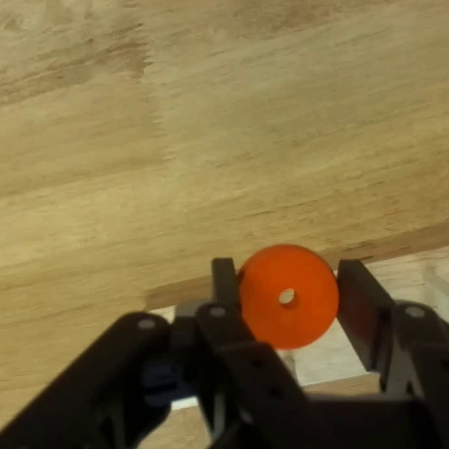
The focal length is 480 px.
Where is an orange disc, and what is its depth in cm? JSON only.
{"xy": [289, 291], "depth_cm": 16.5}
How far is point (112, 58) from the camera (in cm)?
24.0
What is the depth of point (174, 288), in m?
0.251
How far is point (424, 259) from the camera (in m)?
0.223
